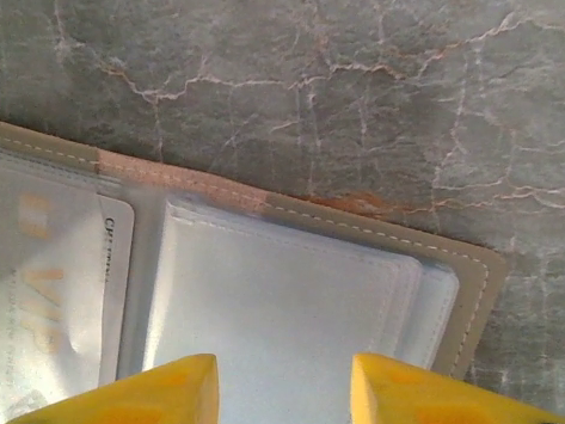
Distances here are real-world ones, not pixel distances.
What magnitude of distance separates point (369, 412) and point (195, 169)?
7.0 cm

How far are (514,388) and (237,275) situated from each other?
7.6 cm

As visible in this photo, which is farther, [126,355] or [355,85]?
[126,355]

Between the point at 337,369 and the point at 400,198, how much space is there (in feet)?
0.14

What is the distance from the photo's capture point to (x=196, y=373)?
8.1cm

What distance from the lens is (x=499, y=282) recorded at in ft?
0.37

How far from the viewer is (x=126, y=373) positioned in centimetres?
12.8

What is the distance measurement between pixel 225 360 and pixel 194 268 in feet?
0.09

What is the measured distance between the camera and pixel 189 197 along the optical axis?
0.12 metres

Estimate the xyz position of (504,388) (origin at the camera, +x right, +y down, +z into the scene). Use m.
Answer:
(0.057, 0.045, 0.120)

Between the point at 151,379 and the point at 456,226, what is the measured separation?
75mm

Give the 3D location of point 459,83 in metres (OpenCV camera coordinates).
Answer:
(0.039, -0.028, 0.101)

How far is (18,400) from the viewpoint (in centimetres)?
13.8

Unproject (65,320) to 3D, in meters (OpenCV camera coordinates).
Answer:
(-0.059, 0.029, 0.127)

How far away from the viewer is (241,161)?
11.5 cm

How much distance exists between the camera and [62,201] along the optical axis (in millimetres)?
116

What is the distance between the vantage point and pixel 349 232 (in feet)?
0.38

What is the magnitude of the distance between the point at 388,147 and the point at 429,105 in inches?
0.50

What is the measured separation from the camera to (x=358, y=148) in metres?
0.11
